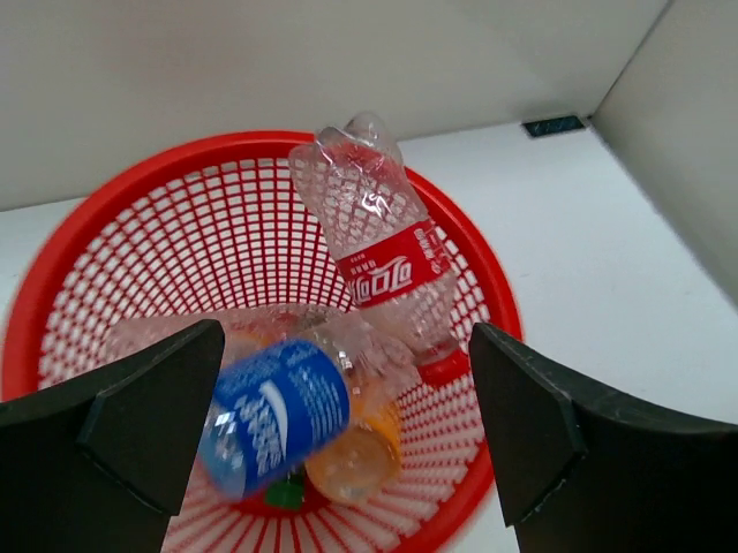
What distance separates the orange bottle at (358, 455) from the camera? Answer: 30.1 cm
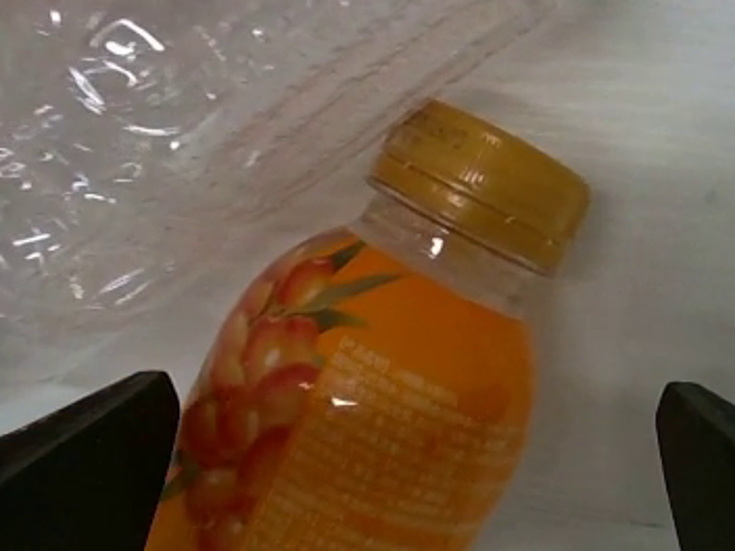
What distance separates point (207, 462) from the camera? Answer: 14.0 cm
